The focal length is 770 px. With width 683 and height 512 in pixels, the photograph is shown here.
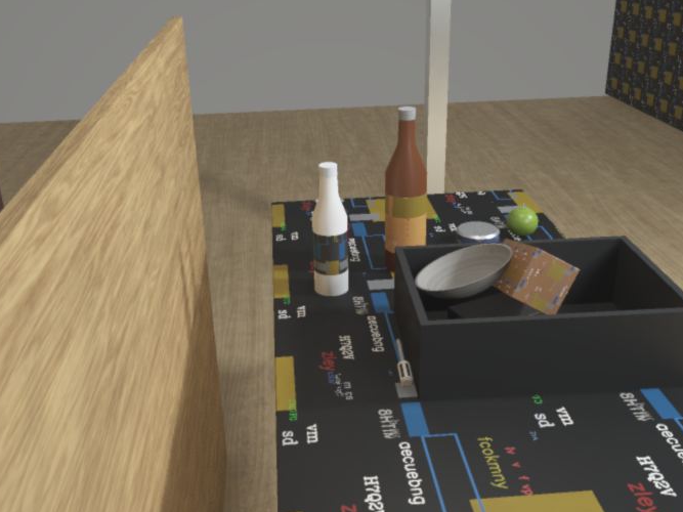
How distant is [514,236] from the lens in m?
1.58

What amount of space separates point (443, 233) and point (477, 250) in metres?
0.39

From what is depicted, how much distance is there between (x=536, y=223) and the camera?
1.56 meters

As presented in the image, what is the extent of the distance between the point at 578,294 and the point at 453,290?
309 millimetres

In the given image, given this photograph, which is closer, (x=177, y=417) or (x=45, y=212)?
(x=45, y=212)

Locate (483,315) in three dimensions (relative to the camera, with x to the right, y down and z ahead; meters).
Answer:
(0.216, 0.091, 1.173)

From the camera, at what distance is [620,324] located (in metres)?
1.03

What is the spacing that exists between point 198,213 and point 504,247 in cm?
79.1

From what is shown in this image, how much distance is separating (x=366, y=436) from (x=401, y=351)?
7.71 inches

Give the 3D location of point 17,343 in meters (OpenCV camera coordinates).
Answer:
(-0.225, 0.061, 0.532)

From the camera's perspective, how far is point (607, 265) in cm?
127.7

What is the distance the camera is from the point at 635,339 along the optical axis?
104.4 cm

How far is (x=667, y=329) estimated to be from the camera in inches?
40.98

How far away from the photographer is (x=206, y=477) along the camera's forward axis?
1.59 metres

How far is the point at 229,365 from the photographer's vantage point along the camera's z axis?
2.52 metres

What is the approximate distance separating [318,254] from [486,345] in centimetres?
39.8

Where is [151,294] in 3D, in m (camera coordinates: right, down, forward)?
(-0.265, 0.053, 1.066)

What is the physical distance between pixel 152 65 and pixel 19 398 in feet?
2.52

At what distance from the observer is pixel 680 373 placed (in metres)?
1.07
